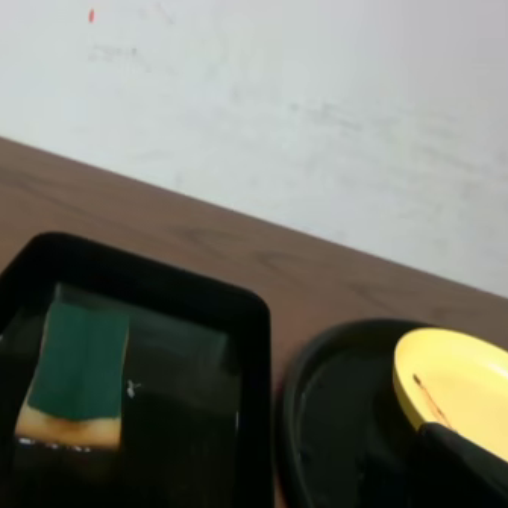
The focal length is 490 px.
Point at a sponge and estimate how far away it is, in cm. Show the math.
Position in the image: (72, 404)
Edges: (36, 369), (122, 383)
Size in the image = √((122 - 36)² + (383 - 369)²) = 87 px
Real size ≈ 4.9 cm
Depth = focal length × real size / size in the image = 490 × 4.9 / 87 = 27.6 cm
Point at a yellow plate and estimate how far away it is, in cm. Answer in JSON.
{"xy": [469, 387], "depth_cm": 42.9}
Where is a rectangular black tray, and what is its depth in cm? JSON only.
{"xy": [179, 490], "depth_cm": 27.2}
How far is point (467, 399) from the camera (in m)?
0.413
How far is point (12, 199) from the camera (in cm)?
49.4
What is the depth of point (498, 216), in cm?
60.0
